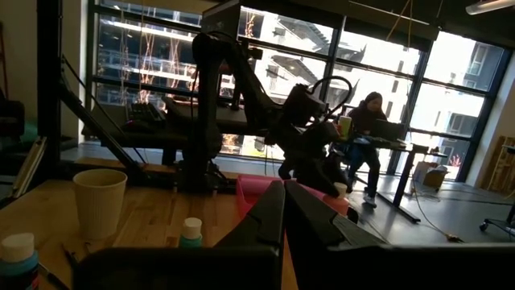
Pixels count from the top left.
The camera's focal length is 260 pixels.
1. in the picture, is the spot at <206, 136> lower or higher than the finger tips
higher
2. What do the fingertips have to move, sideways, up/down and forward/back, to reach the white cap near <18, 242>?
28.1 centimetres left, 14.7 centimetres down, 13.6 centimetres forward
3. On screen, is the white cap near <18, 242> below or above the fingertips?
below
